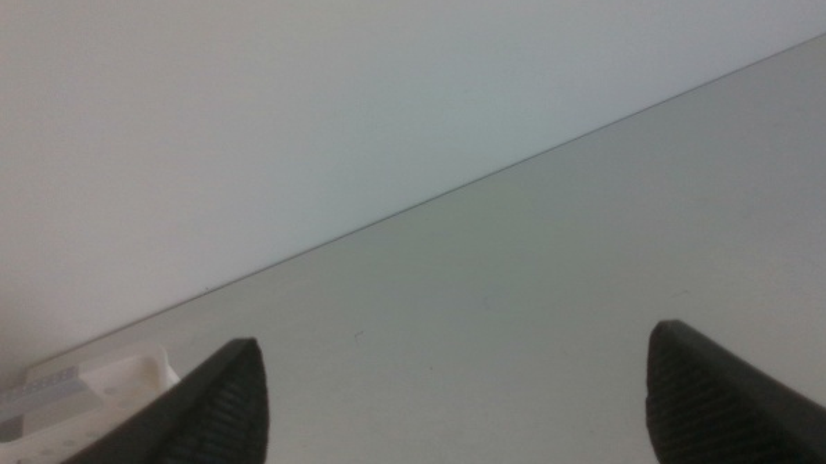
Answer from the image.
### Relative to the gripper, how far over to the left or right is the dustbin located at x=83, y=389? Answer in a sentence.
The left/right displacement of the dustbin located at x=83, y=389 relative to the tool tip is 23.9 centimeters to the left.

### How far past the fingertips, in the pointing direction, is the dustbin located at x=83, y=389? Answer in a sentence.
Looking down the gripper's axis, the fingertips are behind the dustbin located at x=83, y=389 by 24.3 centimeters.

### What's the image-vertical offset of the dustbin located at x=83, y=389 from the gripper's line in the wrist camera? Answer in a sentence.
In the tool frame, the up-or-down offset from the tool line to the dustbin located at x=83, y=389 is 18.7 centimeters down.

